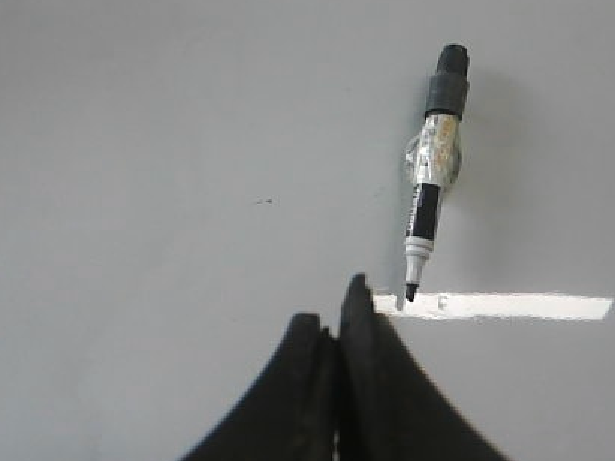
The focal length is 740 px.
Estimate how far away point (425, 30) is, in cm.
41.0
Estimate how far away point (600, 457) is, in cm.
36.2
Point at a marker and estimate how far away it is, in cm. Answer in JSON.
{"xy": [433, 154], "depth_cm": 37.2}
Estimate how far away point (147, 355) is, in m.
0.36
